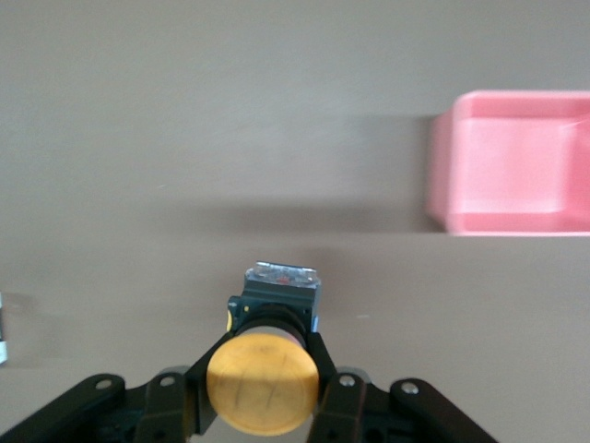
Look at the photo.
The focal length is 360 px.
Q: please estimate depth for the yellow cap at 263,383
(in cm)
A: Depth: 11.5cm.
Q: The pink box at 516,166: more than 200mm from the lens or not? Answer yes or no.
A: yes
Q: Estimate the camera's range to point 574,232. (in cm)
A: Roughly 28.7cm.
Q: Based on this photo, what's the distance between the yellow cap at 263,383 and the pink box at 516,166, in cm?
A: 33.2cm
